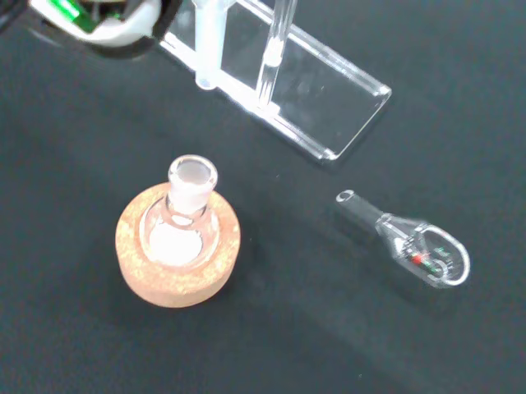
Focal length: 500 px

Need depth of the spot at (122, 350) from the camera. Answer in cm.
Depth: 31 centimetres.
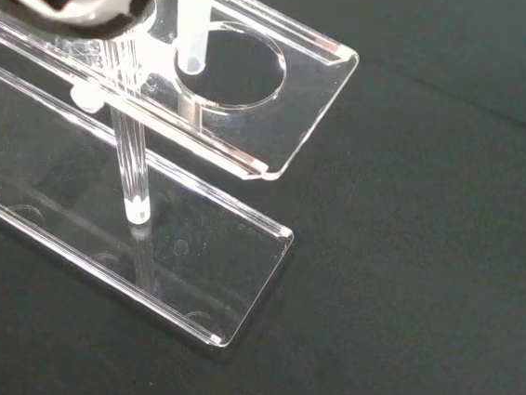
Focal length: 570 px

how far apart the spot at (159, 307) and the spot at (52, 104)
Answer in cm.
The distance is about 18 centimetres.
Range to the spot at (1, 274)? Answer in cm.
Close to 36 centimetres.
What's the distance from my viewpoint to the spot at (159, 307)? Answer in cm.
36 centimetres or so.
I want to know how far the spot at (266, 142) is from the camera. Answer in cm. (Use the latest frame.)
The camera is 21 centimetres from the spot at (266, 142).
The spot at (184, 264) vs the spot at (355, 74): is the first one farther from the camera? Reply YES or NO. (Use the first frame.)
NO
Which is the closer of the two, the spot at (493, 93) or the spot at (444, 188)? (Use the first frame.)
The spot at (444, 188) is the nearer one.
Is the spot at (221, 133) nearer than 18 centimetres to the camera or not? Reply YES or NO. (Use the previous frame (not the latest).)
NO
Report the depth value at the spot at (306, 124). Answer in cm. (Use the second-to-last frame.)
Approximately 42 centimetres.
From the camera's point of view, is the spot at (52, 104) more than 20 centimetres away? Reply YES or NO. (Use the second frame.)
YES
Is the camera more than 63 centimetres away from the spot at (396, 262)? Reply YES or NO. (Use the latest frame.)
NO
